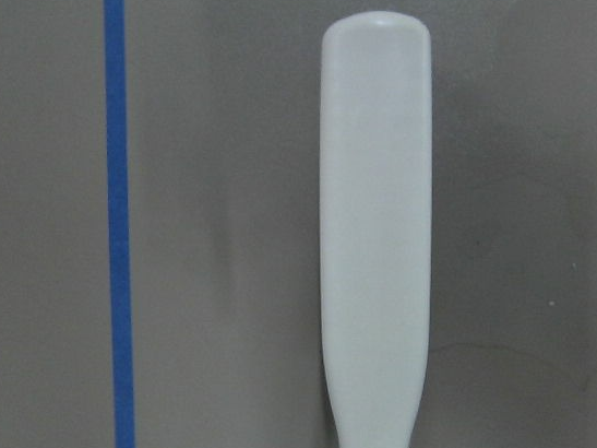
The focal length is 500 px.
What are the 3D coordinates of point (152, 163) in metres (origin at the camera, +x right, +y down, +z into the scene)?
(-0.069, -0.028, 0.241)

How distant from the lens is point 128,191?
0.243 metres

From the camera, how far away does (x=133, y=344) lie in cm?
24.4

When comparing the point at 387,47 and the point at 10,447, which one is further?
the point at 10,447

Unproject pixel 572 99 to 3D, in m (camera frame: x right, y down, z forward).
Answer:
(0.120, -0.054, 0.217)

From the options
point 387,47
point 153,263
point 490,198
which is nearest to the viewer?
point 387,47

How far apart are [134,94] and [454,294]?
0.572ft

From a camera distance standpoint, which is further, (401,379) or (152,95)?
(152,95)

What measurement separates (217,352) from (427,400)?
0.327 feet

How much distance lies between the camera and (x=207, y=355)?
0.785ft

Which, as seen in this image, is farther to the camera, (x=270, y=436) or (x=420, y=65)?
(x=270, y=436)

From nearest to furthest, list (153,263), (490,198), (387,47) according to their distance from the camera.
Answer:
(387,47), (490,198), (153,263)

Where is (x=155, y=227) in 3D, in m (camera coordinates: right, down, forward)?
(-0.068, 0.002, 0.242)

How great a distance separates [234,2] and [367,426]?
0.628ft

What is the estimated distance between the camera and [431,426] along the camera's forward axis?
0.227m

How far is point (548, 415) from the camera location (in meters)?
0.220

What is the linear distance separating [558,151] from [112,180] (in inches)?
8.03

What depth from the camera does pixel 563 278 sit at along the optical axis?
218 millimetres

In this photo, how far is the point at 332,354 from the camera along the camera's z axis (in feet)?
0.617

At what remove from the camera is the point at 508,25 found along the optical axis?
22.0 cm

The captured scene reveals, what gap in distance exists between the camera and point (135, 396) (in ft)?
0.801

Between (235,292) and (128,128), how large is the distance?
92mm

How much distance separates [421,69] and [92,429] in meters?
0.222
